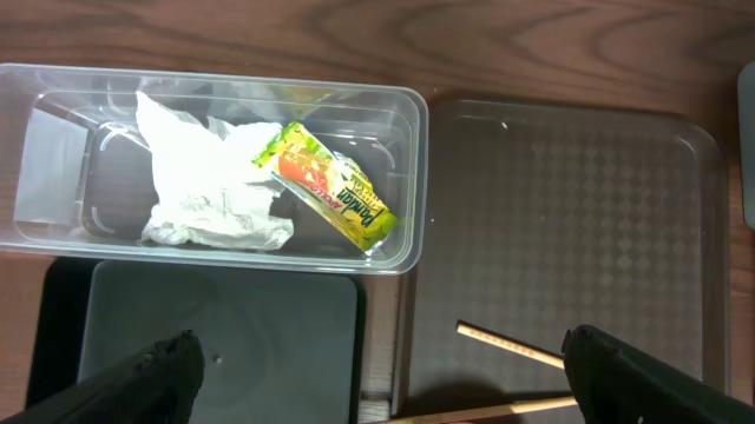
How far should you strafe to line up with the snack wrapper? Around 2.1 inches to the left.
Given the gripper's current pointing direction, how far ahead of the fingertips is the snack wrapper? About 10.1 inches.
